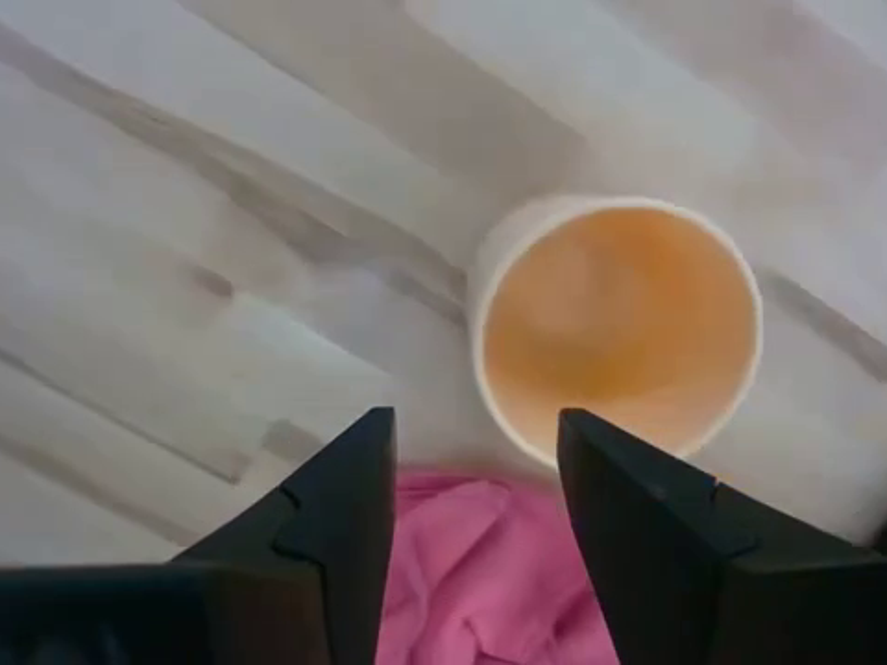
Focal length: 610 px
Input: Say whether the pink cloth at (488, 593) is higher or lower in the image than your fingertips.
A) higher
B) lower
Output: B) lower
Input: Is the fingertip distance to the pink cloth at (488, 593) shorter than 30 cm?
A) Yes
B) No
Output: A) Yes
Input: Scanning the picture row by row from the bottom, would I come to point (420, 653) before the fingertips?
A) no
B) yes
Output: B) yes
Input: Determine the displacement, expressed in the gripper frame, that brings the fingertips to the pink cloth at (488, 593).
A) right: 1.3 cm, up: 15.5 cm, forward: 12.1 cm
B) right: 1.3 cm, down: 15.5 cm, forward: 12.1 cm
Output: B) right: 1.3 cm, down: 15.5 cm, forward: 12.1 cm
